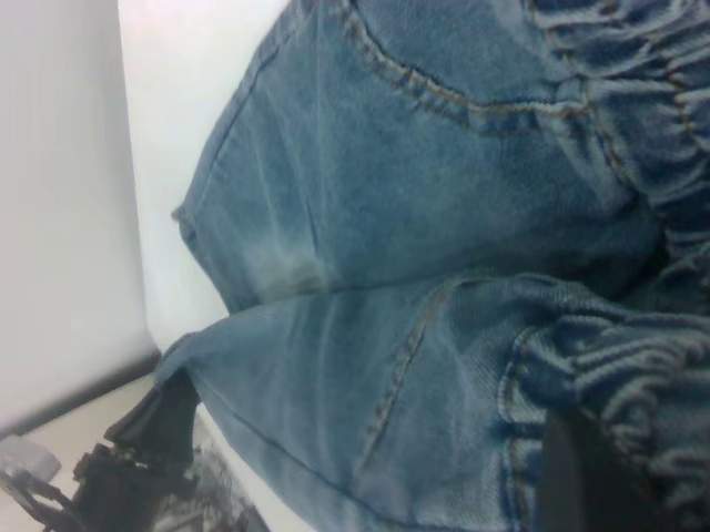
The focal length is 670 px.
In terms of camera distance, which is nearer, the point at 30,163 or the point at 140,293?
the point at 30,163

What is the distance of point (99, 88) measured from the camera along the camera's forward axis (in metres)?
0.596

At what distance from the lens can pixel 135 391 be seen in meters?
1.191

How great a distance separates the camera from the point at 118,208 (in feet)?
2.523

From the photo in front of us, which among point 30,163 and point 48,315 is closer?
point 30,163

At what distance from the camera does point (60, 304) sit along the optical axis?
2.835 feet

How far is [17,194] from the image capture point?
652 mm

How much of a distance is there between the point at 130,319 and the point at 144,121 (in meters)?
0.508

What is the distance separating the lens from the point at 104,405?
3.819 ft

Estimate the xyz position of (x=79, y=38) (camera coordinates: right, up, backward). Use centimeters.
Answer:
(-21.4, 18.6, -54.0)

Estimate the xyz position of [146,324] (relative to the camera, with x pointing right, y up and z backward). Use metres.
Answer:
(-0.316, -0.082, -1.060)

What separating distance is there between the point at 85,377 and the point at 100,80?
64.0 cm

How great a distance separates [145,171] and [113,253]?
0.228 metres

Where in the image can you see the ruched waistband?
(632, 377)

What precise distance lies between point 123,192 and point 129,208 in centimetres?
3.7

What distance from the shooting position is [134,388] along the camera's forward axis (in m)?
1.199

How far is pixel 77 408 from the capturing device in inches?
45.56
